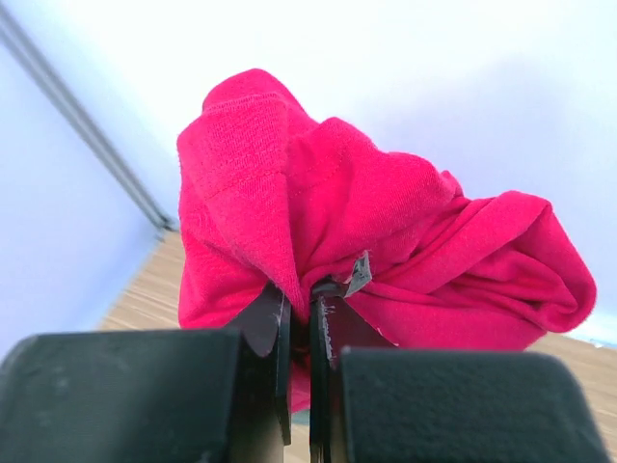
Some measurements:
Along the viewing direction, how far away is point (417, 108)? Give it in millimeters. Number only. 374
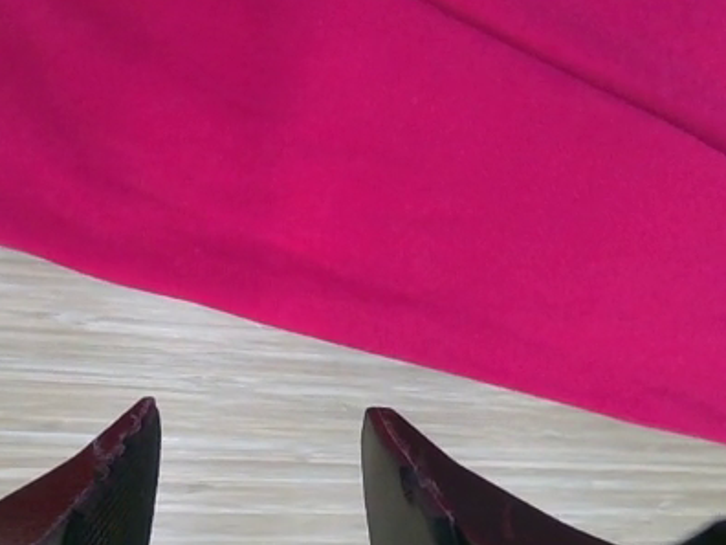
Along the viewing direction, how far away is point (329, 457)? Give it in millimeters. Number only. 297
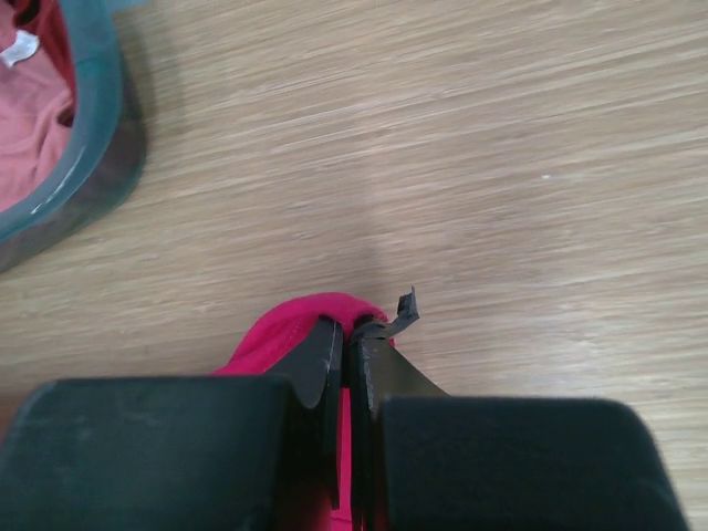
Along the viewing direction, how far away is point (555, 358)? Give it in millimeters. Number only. 260
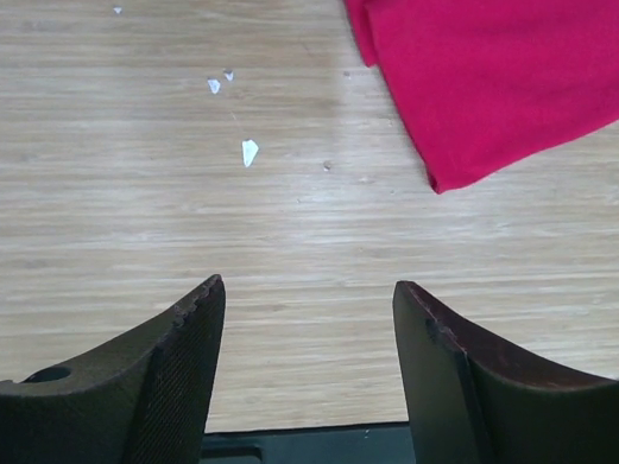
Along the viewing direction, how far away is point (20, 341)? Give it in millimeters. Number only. 318
